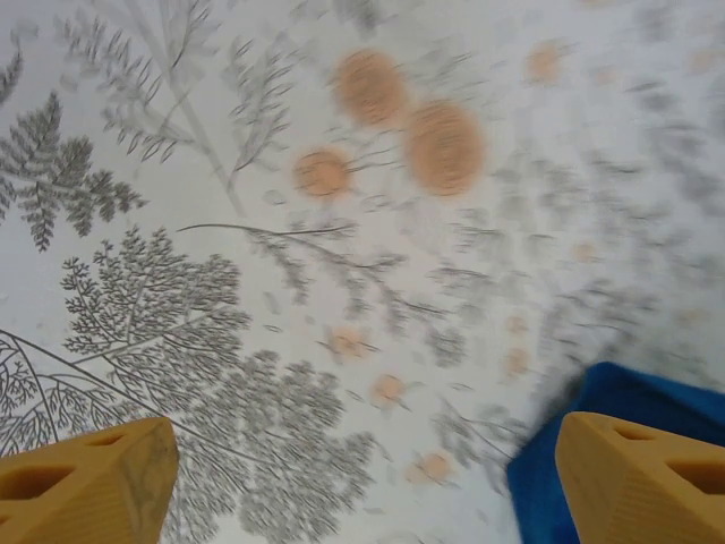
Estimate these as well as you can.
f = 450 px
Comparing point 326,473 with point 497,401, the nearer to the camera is point 326,473.
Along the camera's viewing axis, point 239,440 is 16.8 centimetres out.
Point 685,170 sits 25.4 centimetres from the camera.
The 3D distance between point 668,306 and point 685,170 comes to 7.9 centimetres.
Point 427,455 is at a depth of 20.3 centimetres.
